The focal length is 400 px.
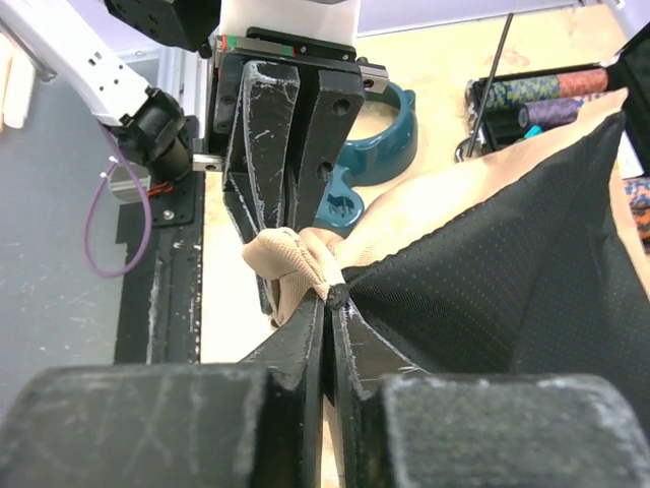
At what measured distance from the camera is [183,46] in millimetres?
255

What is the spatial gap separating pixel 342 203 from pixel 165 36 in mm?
318

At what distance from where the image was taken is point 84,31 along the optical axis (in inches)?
16.24

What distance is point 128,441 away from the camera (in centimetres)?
3.0

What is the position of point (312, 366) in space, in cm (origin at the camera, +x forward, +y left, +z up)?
(7.9, 0.4, -2.3)

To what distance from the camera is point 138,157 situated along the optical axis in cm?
51.6

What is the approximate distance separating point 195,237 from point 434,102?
0.421m

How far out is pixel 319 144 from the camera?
0.610 feet

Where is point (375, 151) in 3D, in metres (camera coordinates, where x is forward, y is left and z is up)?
(0.530, -0.056, 0.130)

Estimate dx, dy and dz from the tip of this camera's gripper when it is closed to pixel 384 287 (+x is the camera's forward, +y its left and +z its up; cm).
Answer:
(0.5, -2.1, 0.4)

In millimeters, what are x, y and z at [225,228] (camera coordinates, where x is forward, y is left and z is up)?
(575, 154, 31)

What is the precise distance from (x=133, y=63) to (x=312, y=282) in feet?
2.569

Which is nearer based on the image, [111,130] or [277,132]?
[277,132]

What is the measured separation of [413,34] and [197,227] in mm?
497

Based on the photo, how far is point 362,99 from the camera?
0.570 ft

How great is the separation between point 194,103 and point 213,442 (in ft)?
2.394

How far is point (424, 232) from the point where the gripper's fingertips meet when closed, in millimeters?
54

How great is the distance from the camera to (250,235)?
0.737 feet

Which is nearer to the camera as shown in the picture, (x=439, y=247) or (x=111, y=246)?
(x=439, y=247)

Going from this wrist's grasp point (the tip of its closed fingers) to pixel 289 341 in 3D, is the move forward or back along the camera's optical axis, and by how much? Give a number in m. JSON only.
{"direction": "back", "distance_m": 0.056}

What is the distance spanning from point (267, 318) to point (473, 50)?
1.816ft

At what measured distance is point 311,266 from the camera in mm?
133

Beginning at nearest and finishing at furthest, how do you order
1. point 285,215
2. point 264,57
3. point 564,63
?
point 264,57, point 285,215, point 564,63

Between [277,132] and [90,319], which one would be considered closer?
[277,132]

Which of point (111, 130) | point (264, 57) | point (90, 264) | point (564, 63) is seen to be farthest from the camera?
point (564, 63)

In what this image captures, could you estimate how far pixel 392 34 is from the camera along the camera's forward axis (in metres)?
0.699

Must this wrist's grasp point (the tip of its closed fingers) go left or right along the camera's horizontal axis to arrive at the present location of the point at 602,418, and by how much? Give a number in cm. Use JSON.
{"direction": "right", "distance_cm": 2.3}
